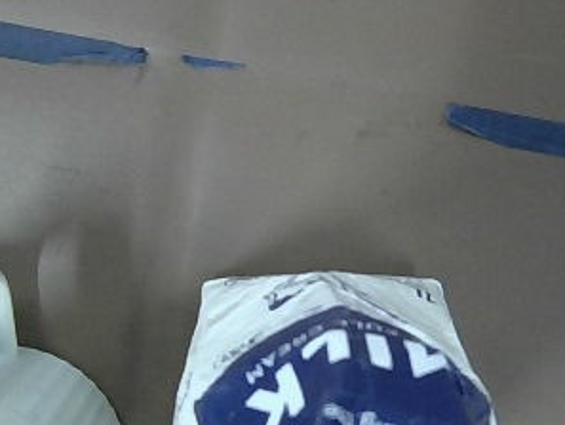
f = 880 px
* **Euclidean the surface at (50, 63)–the surface at (58, 8):** 16 mm.
* **estimated depth of the surface at (406, 303):** 216 mm.
* **the surface at (33, 168) depth estimate:** 273 mm.
* **Euclidean the surface at (362, 178)–the surface at (31, 212):** 103 mm.
* **Euclidean distance the surface at (413, 174) to the surface at (406, 303):** 68 mm.
* **distance camera to the surface at (362, 178):** 274 mm.
* **camera-to-surface at (50, 63) distance:** 268 mm.
